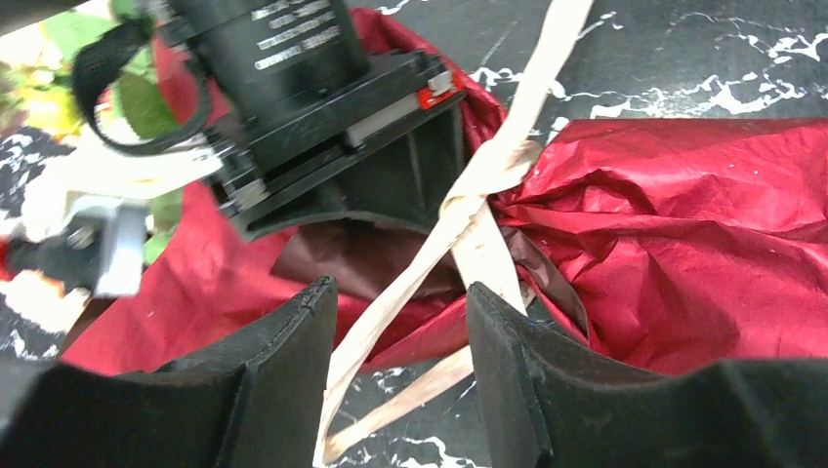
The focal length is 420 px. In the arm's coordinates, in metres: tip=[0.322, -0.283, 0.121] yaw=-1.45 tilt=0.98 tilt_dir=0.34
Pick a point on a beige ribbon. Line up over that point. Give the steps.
Beige ribbon: pixel (464, 234)
Spot straight below the gripper: (438, 282)
Offset right in the picture ≈ 0.015 m
Offset up in the picture ≈ 0.022 m
Picture right, in the arm's axes = (cos(yaw), sin(yaw)) = (cos(-1.45), sin(-1.45)) = (0.121, -0.993)
Picture up, in the arm's axes = (-sin(yaw), cos(yaw)) = (0.993, 0.121)
Move = offset right × picture right + offset up × picture up = 0.015 × (0.121, -0.993) + 0.022 × (0.993, 0.121) = (0.024, -0.012) m
New position = tip + move = (0.322, -0.283) + (0.024, -0.012) = (0.346, -0.295) m
Length of the move = √(0.024² + (-0.012)²) = 0.027 m
Lined up to begin with (within 0.02 m)? 0.027 ≥ 0.02, so no
